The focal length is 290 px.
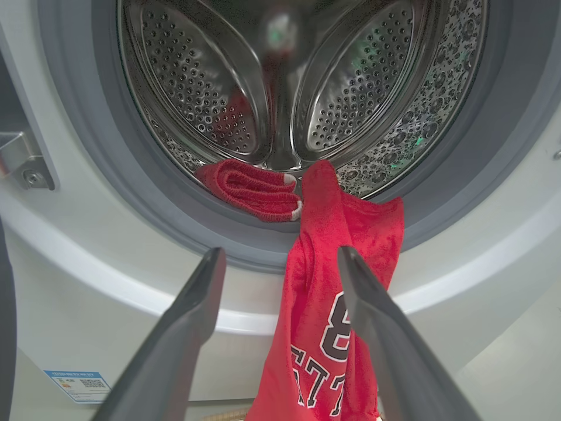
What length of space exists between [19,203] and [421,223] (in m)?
0.28

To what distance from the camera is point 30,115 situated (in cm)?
13.2

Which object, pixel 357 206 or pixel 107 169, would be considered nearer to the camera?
pixel 107 169

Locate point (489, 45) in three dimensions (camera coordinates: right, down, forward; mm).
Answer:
(146, -115, 199)

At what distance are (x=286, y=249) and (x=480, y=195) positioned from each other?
0.513 feet

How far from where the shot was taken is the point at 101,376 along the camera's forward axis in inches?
11.59

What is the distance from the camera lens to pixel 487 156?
21.0 centimetres

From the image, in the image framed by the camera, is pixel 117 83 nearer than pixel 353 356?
Yes

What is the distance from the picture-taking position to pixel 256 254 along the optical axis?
21.3 cm

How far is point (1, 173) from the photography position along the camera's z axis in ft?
0.46

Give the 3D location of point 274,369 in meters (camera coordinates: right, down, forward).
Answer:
(-0.005, 0.121, 0.211)

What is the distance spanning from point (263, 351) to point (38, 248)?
20.3 cm

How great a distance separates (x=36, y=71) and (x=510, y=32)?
0.27 m

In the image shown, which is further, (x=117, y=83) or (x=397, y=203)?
(x=397, y=203)

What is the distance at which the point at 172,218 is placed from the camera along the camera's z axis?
187 mm

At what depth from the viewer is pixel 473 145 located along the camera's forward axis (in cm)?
21.9

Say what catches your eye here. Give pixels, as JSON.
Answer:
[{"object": "drum", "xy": [206, 87]}]

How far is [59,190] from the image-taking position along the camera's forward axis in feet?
0.52
